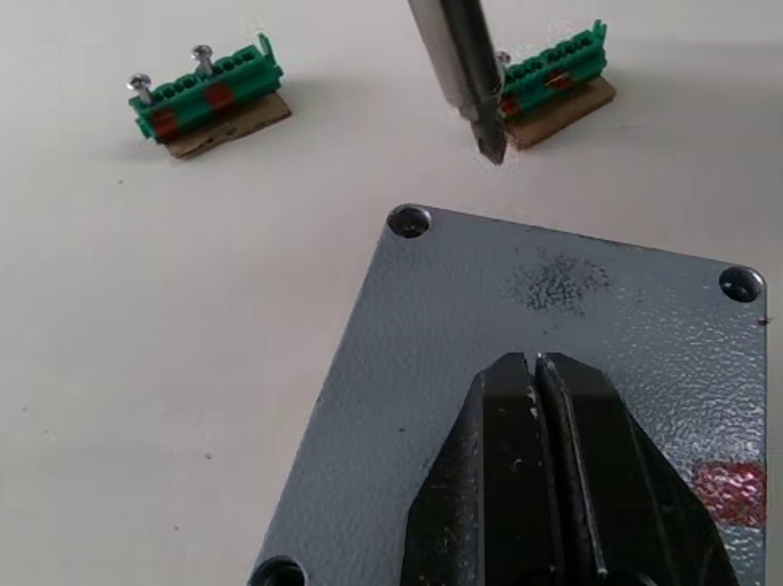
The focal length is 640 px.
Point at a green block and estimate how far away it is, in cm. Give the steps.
Pixel: (575, 60)
Endpoints: (543, 52), (564, 92)
Size in the image = √((564 - 543)² + (92 - 52)²) = 45 px
Physical size ≈ 1.4 cm
Distance = focal length × physical size / size in the image = 640 × 1.4 / 45 = 19.9 cm
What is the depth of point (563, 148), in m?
0.207
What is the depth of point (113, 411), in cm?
16.1
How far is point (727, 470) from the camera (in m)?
0.095
